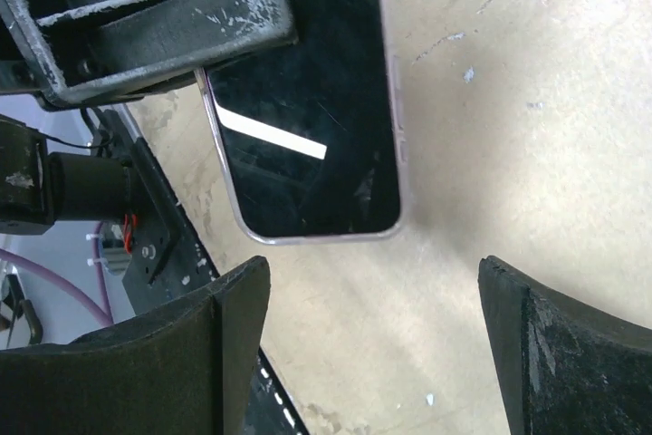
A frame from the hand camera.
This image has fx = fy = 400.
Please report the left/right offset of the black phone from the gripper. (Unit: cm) left: 3 centimetres
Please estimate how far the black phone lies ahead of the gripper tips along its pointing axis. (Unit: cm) about 4 centimetres
